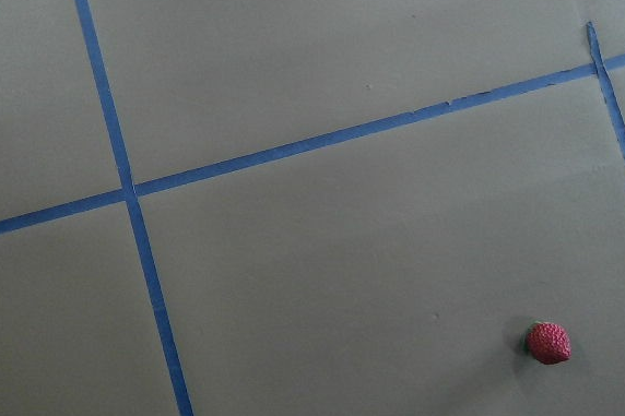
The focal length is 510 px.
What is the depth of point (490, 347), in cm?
40.2
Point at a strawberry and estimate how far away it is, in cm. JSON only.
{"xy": [546, 339], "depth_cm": 38.2}
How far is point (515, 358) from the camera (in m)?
0.403
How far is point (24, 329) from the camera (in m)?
0.384
